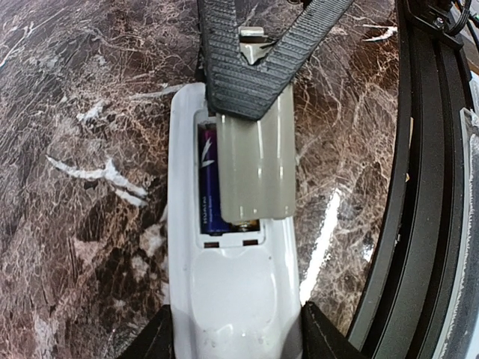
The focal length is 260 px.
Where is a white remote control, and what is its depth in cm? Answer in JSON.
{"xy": [236, 299], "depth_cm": 8.1}
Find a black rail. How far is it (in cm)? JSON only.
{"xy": [426, 187], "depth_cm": 11.6}
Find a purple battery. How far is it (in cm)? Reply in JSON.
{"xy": [210, 187], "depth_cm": 9.6}
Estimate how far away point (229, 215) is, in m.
0.077
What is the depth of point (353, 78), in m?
0.142
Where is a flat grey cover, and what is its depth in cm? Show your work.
Position in the image: (254, 168)
Edge pixels: (217, 156), (295, 152)
Span in pixels = √((295 - 217)² + (156 - 152)²) = 78 px
Physical span ≈ 2.3 cm
Depth = focal length × physical span / span in pixels = 260 × 2.3 / 78 = 7.7 cm
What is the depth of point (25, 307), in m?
0.092
